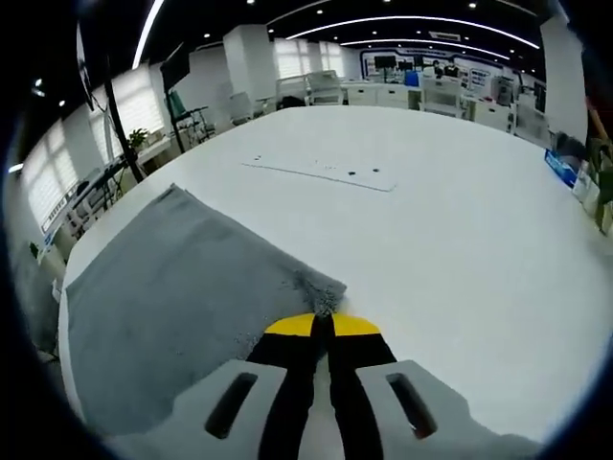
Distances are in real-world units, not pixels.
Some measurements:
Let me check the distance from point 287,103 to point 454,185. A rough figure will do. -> 255 centimeters
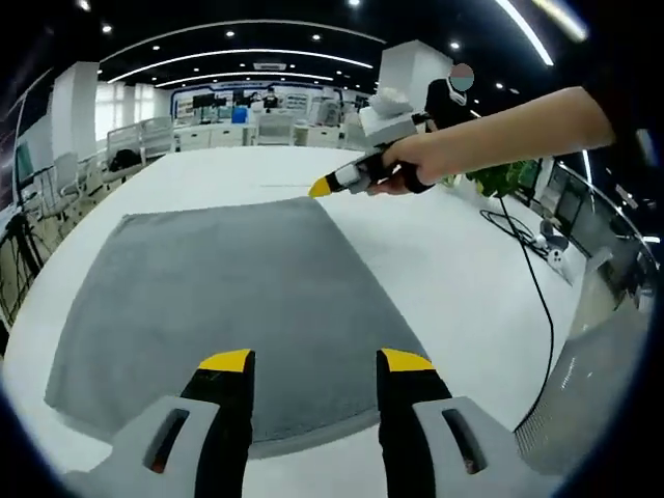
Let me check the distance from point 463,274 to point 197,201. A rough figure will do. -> 49 centimeters
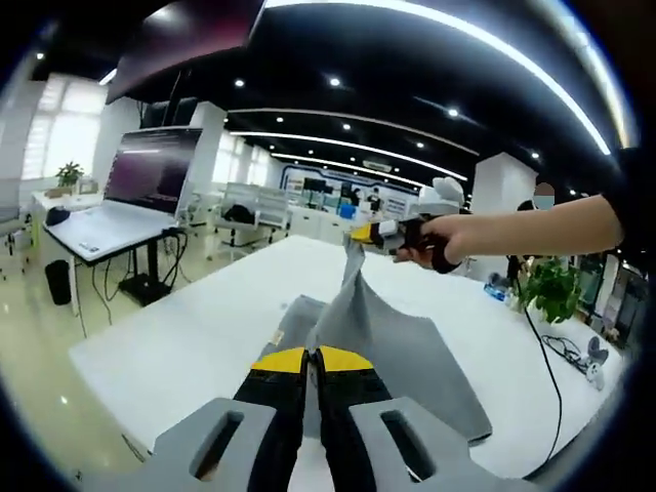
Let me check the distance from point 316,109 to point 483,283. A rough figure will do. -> 407 centimeters
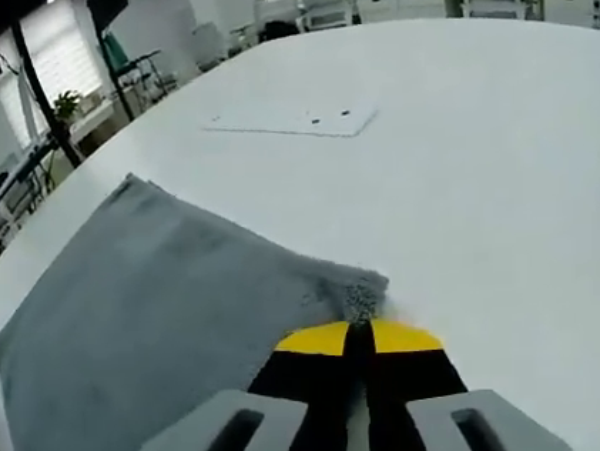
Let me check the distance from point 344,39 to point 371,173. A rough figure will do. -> 57 centimeters
